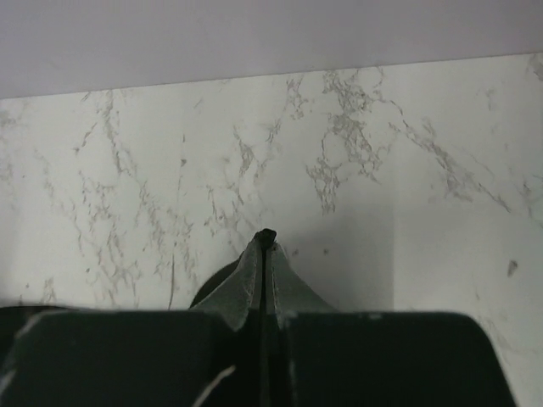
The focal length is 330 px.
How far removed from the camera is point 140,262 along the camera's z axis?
0.339 metres

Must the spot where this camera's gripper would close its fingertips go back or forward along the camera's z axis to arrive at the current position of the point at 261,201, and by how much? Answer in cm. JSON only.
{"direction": "forward", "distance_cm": 16.5}

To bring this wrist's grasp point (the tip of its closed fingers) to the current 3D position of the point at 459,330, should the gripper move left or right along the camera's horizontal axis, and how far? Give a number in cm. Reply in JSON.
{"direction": "right", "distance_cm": 2.1}

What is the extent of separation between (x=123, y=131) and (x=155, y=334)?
1.247 feet

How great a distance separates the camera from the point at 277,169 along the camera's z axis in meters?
0.315

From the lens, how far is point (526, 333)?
0.245 meters

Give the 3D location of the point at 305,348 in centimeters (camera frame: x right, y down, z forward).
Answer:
(0.3, 1.4, 3.2)

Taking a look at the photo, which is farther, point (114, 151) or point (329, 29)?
point (114, 151)

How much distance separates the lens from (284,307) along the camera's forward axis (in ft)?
0.259

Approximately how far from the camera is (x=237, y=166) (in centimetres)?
32.6

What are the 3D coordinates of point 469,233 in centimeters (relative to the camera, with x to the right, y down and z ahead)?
(16.1, 2.4, 26.5)

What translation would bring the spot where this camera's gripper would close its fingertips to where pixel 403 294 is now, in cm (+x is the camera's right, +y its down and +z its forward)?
(11.1, 5.3, 12.2)

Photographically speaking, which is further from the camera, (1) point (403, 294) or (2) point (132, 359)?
(1) point (403, 294)

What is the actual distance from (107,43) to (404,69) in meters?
0.269

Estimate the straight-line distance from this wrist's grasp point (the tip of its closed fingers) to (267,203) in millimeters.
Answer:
165

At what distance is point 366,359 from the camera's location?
0.031 meters

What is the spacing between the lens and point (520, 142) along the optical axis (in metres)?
0.264

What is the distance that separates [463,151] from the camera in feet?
0.901

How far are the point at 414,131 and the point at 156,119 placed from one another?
0.260 meters

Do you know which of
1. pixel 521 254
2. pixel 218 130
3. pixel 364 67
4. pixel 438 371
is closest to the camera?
pixel 438 371

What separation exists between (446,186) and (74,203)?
15.00 inches

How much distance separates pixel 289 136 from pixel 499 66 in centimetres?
18.7

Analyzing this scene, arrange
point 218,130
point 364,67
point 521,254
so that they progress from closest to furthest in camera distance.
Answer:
point 521,254 < point 364,67 < point 218,130

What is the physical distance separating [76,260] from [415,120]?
0.371 m

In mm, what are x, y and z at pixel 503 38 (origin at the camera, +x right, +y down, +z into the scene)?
(184, -130, 258)

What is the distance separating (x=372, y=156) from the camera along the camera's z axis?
0.293 m
